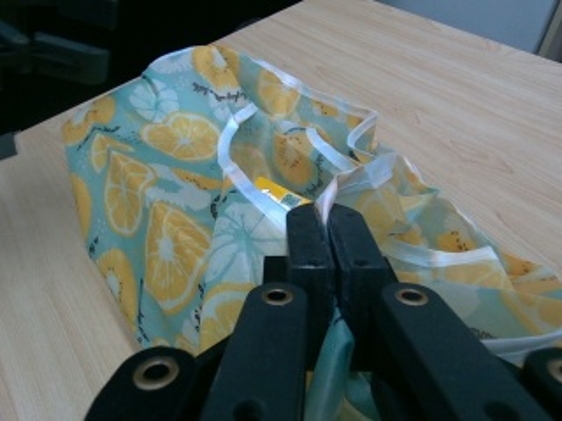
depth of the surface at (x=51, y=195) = 37.1 cm.
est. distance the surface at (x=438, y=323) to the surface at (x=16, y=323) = 32.4 cm.
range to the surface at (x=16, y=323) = 28.7 cm.
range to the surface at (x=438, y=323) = 6.1 cm.
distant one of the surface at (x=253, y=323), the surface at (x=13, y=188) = The surface at (x=13, y=188).
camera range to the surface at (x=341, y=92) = 42.7 cm.
